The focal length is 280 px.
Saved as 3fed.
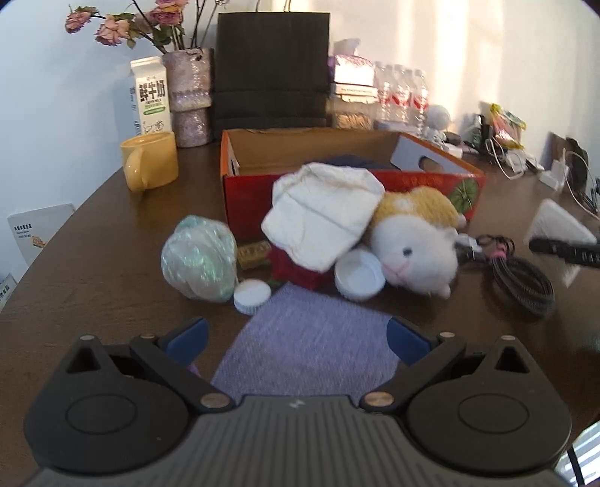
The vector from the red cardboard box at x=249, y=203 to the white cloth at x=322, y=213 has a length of 0.075 m.
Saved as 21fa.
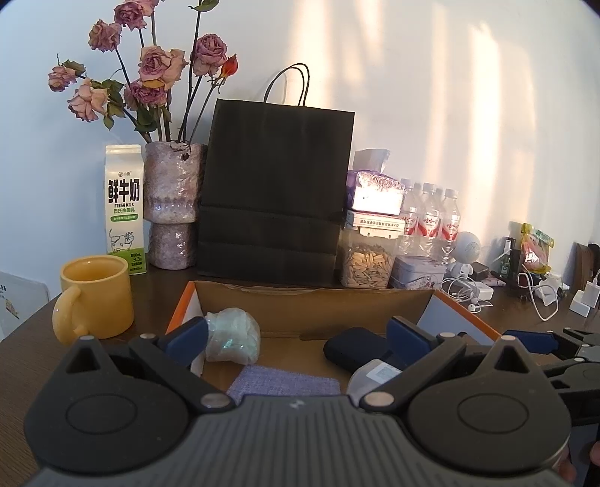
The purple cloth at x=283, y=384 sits 0.246 m from the camera.
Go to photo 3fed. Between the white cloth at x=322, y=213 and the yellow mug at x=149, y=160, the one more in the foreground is the white cloth.
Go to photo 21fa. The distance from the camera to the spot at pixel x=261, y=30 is 0.485 m.
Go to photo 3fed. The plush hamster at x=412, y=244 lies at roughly 0.192 m from the camera.
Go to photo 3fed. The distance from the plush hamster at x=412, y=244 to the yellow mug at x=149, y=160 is 0.379 m.
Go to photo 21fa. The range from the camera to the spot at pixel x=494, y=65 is 0.535 m.
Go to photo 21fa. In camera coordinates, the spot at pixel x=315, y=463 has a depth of 0.040 m.
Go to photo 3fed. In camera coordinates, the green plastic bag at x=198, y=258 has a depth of 0.186 m.
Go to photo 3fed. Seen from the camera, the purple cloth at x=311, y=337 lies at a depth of 0.170 m.
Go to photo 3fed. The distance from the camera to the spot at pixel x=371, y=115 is 0.616 m.
